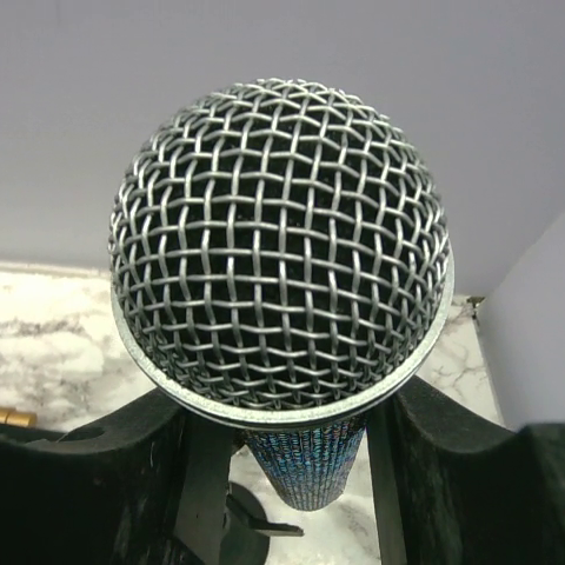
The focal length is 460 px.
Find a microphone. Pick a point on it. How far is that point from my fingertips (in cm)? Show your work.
Where the fingertips would meet: at (302, 346), depth ≈ 14.9 cm
Microphone: at (279, 247), depth ≈ 6.6 cm
Forward = object depth − fingertip depth = 6.6 − 14.9 = -8.3 cm
Right of the fingertips ≈ 0.0 cm
Down from the fingertips ≈ -2.5 cm
Distance = √(forward² + right² + down²) = √((-8.3)² + 0.0² + (-2.5)²) = 8.7 cm
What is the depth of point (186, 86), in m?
0.396
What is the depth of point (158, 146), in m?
0.073
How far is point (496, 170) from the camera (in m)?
0.499
